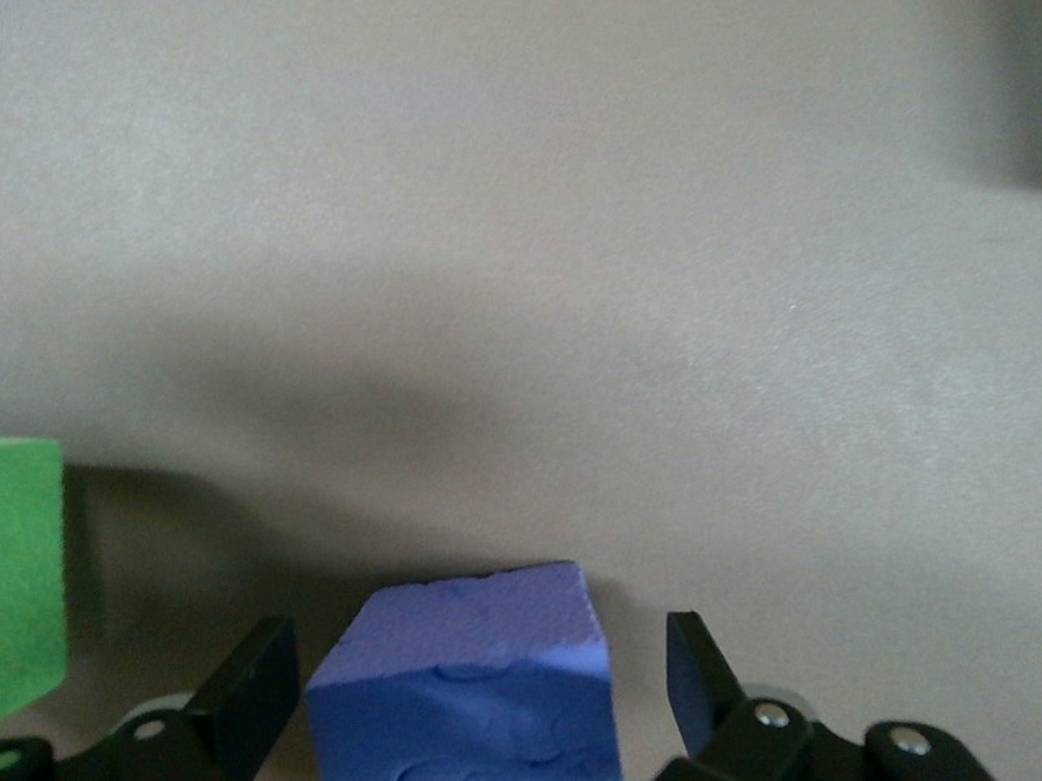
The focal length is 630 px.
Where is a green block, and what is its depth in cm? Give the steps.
Pixel: (30, 588)
Endpoints: (33, 440), (33, 702)
Apparent size = 702 - 440 = 262 px
Real size ~ 6.3 cm
Depth = focal length * real size / apparent size = 630 * 6.3 / 262 = 15.1 cm
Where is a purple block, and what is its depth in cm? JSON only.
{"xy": [474, 692], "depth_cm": 11.8}
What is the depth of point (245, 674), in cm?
12.1
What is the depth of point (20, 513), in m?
0.147
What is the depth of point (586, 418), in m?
0.176
